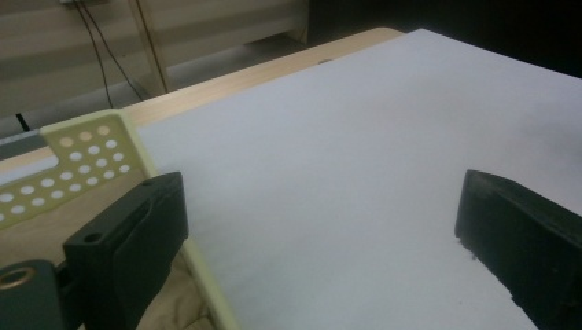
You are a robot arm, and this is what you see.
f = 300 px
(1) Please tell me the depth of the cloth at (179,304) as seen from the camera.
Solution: 209 mm
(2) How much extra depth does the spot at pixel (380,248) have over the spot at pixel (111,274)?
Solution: 202 mm
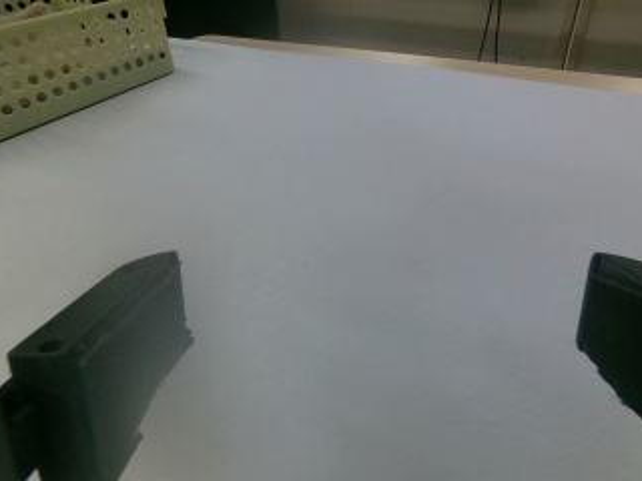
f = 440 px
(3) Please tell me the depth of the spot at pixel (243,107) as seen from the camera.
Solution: 395 mm
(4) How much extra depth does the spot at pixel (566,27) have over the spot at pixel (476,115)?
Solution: 894 mm
